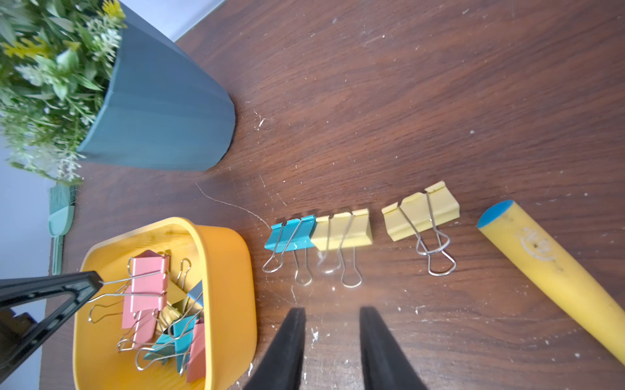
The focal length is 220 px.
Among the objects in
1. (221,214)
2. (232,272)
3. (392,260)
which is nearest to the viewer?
(392,260)

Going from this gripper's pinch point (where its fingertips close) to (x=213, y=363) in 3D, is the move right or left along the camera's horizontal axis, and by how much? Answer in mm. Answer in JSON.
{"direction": "left", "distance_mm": 84}

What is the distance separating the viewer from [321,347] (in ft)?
0.64

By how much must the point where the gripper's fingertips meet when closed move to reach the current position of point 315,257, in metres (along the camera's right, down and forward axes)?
(-0.008, 0.003, 0.113)

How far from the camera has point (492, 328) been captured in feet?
0.48

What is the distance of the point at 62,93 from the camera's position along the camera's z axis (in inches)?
5.89

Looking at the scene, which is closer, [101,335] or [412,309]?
[412,309]

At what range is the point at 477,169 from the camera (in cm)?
16.1

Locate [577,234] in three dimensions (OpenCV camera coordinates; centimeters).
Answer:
(15.6, 2.1, 13.3)

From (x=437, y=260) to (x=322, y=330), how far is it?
0.11 m

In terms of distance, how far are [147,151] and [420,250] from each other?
252mm

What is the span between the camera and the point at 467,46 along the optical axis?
6.83 inches

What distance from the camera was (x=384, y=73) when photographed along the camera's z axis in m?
0.20

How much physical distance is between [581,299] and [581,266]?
2.8cm

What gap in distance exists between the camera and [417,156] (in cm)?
18.0

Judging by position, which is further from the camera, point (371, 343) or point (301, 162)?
point (301, 162)

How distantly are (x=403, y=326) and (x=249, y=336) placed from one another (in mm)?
141

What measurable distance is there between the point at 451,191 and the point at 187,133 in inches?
9.71

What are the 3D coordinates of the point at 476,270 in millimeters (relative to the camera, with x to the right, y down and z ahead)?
(107, 48, 154)

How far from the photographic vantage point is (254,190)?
0.825 ft

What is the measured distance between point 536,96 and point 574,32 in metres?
0.04

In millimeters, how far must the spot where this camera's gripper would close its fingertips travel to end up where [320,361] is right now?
131

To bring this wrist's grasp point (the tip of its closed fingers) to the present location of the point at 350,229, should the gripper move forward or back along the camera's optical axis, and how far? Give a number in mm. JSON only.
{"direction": "forward", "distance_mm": 89}

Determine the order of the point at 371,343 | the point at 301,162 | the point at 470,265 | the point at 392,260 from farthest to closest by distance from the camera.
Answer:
the point at 301,162
the point at 392,260
the point at 470,265
the point at 371,343

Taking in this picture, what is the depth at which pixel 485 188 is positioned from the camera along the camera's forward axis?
0.16m

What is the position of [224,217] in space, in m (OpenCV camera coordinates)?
(-0.121, 0.024, 0.267)

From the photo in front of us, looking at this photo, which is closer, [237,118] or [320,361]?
[320,361]
